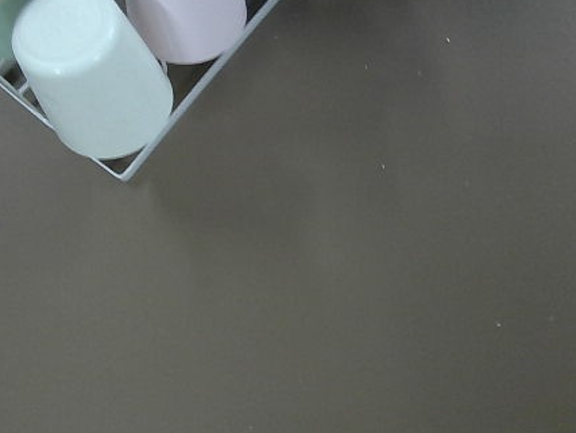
Taking depth into account, what's the distance between the spot at (495,14) and the spot at (162,398), in mm? Leave out the unit.
373
Using depth, how far is the spot at (513,290) from the spot at (293,31), in mm? Leave out the unit.
246
distance the spot at (310,157) and the spot at (211,297)
In mm, please. Leave out the unit.
125
